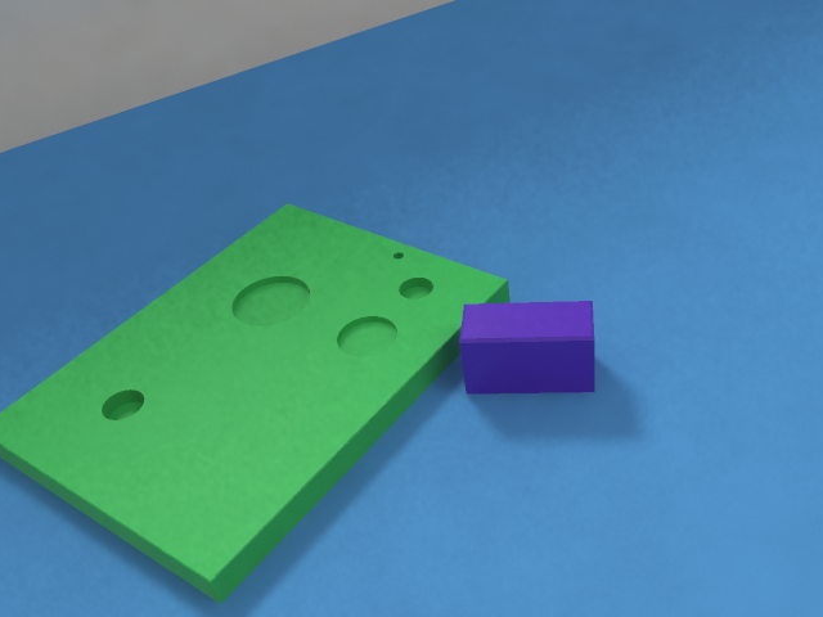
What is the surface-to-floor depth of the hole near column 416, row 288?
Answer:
0.6 centimeters
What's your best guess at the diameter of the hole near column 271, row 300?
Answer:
4.0 centimeters
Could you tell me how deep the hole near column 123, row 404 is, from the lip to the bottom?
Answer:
0.8 centimeters
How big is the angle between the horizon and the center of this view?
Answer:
39°
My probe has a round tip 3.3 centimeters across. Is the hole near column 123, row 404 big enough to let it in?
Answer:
no
